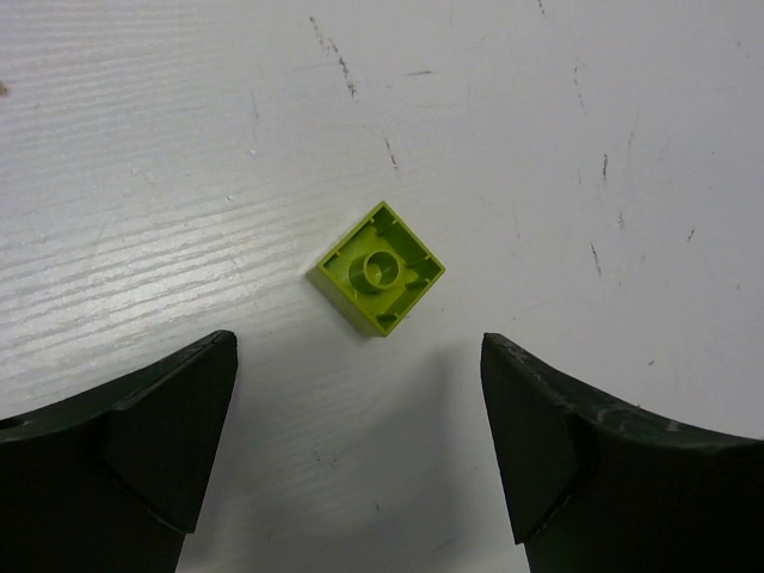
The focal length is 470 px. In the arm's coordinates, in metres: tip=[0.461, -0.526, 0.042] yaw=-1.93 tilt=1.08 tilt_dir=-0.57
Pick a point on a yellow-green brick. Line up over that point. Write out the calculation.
Yellow-green brick: at (380, 269)
Going straight down, the gripper lands at: (339, 345)
Offset right in the image ≈ 0.011 m
Offset up in the image ≈ 0.025 m
Image right, in the arm's axes = (cos(yaw), sin(yaw)) = (cos(-1.93), sin(-1.93)) = (-0.352, -0.936)
Image up, in the arm's axes = (-sin(yaw), cos(yaw)) = (0.936, -0.352)
Move = offset right × image right + offset up × image up = 0.011 × (-0.352, -0.936) + 0.025 × (0.936, -0.352) = (0.020, -0.019) m
Goal = tip + move = (0.461, -0.526) + (0.020, -0.019) = (0.481, -0.545) m
Length of the move = √(0.020² + (-0.019)²) = 0.028 m
Lined up already (within 0.02 m)? 0.028 ≥ 0.02, so no
